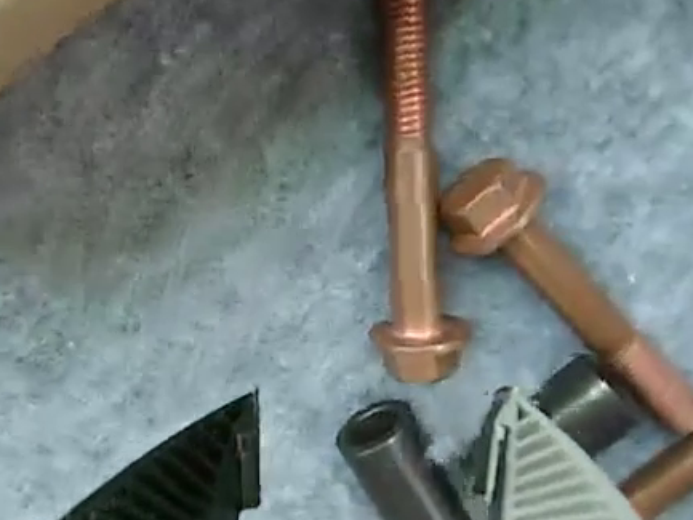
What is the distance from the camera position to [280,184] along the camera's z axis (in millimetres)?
144

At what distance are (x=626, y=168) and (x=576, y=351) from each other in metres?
0.039

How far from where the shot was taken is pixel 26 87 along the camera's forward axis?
0.136m

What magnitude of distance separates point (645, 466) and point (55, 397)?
0.435 feet

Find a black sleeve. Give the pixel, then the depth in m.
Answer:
[410,488], 0.149 m

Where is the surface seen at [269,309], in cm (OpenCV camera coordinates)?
(-1.6, 1.1, 15.2)

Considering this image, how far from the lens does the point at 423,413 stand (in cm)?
16.1

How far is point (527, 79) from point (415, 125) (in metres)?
0.024

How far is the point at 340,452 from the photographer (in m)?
0.152

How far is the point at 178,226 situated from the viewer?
0.478ft

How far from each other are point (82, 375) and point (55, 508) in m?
0.037

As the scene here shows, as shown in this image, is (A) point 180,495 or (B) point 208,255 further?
(B) point 208,255

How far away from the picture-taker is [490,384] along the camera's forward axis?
15.9cm

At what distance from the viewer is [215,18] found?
0.134 m

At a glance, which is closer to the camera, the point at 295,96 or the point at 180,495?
the point at 180,495

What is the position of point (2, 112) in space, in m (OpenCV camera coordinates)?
(-0.066, -0.028, 0.138)

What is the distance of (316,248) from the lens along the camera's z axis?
5.84 inches

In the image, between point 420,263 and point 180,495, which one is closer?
point 180,495
